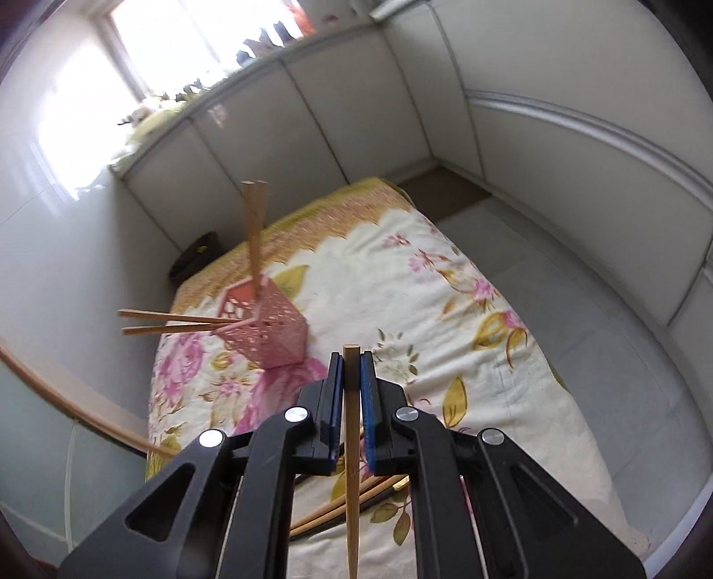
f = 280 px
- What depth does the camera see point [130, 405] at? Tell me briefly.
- The z-distance from the camera to point [130, 405] is 51.7 centimetres.
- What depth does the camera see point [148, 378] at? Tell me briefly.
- The z-distance from the camera to point [148, 378] is 63.2 centimetres.
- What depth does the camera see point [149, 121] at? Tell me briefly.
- The z-distance from the camera to point [149, 121] is 80.6 centimetres.
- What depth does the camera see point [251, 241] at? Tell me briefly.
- The z-distance from the camera to point [251, 241] is 26.2 centimetres.
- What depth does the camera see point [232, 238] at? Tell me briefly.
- The z-distance from the camera to point [232, 238] is 112.2 centimetres.
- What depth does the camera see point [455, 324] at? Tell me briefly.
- The z-distance from the camera to point [455, 324] is 27.9 centimetres.
